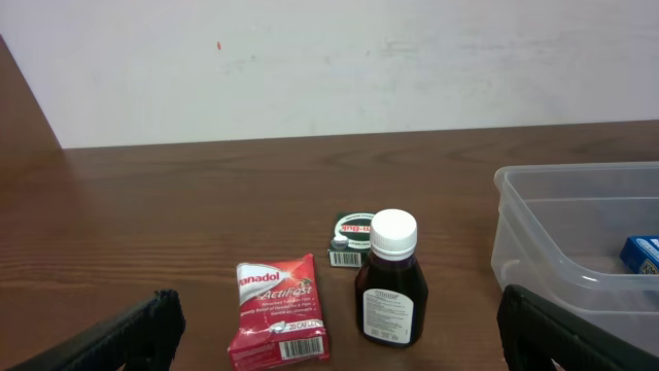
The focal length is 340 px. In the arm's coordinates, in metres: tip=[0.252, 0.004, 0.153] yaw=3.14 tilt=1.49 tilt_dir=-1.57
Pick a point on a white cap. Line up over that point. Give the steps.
White cap: at (392, 223)
Going straight down, the gripper lands: below the picture
Offset right in the picture ~ 0.037 m
Offset up in the picture ~ 0.106 m
Picture right, in the arm's axes = (cos(yaw), sin(yaw)) = (cos(3.14), sin(3.14)) = (-1.000, 0.002)
Picture up, in the arm's axes = (-sin(yaw), cos(yaw)) = (-0.002, -1.000)
Move = offset right * picture right + offset up * picture up = 0.037 * (-1.000, 0.002) + 0.106 * (-0.002, -1.000) = (-0.037, -0.106) m
Goal = tip + move = (0.252, 0.004) + (-0.037, -0.106) = (0.215, -0.102) m
Distance to move = sqrt((-0.037)**2 + (-0.106)**2) = 0.112 m
Already lined up (within 0.02 m)? 0.112 >= 0.02, so no
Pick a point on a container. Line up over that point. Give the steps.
Container: at (573, 206)
Going straight down, the gripper lands: below the picture
Offset right in the picture ~ 0.215 m
Offset up in the picture ~ 0.183 m
Picture right, in the arm's axes = (cos(yaw), sin(yaw)) = (cos(3.14), sin(3.14)) = (-1.000, 0.002)
Picture up, in the arm's axes = (-sin(yaw), cos(yaw)) = (-0.002, -1.000)
Move = offset right * picture right + offset up * picture up = 0.215 * (-1.000, 0.002) + 0.183 * (-0.002, -1.000) = (-0.215, -0.183) m
Goal = tip + move = (0.252, 0.004) + (-0.215, -0.183) = (0.037, -0.179) m
Distance to move = sqrt((-0.215)**2 + (-0.183)**2) = 0.282 m
Already lined up (within 0.02 m)? 0.282 >= 0.02, so no
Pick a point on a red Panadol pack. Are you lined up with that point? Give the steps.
Red Panadol pack: at (280, 338)
Going straight down, the gripper lands: below the picture
Offset right in the picture ~ -0.042 m
Offset up in the picture ~ 0.082 m
Picture right, in the arm's axes = (cos(yaw), sin(yaw)) = (cos(3.14), sin(3.14)) = (-1.000, 0.002)
Picture up, in the arm's axes = (-sin(yaw), cos(yaw)) = (-0.002, -1.000)
Move = offset right * picture right + offset up * picture up = -0.042 * (-1.000, 0.002) + 0.082 * (-0.002, -1.000) = (0.042, -0.082) m
Goal = tip + move = (0.252, 0.004) + (0.042, -0.082) = (0.294, -0.078) m
Distance to move = sqrt(0.042**2 + (-0.082)**2) = 0.092 m
Lined up (within 0.02 m)? 0.092 >= 0.02, so no
